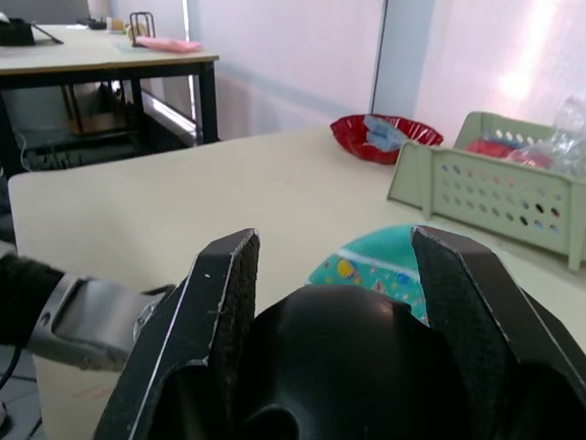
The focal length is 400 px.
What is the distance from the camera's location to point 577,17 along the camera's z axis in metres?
0.658

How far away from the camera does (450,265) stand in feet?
0.247

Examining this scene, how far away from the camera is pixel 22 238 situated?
21.17 inches

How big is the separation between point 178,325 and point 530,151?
1.912 feet

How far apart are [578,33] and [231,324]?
84.2cm

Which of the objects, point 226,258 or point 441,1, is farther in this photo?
point 441,1

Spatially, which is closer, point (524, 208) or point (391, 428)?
point (391, 428)

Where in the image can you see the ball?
(370, 267)

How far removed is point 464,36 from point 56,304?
88.2cm

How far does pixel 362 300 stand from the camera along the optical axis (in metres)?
0.080

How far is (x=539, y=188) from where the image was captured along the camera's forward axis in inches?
19.28

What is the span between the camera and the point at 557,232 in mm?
492

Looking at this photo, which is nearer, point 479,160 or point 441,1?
point 479,160

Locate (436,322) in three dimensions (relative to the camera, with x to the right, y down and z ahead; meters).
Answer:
(0.031, 0.022, 0.084)

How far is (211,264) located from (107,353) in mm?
250

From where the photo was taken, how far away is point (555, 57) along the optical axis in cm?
69.5

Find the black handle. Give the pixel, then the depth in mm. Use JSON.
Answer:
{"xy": [345, 381], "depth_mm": 66}

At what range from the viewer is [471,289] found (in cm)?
6.6

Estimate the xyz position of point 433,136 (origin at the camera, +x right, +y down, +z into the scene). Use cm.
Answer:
(29.2, -17.2, 82.1)
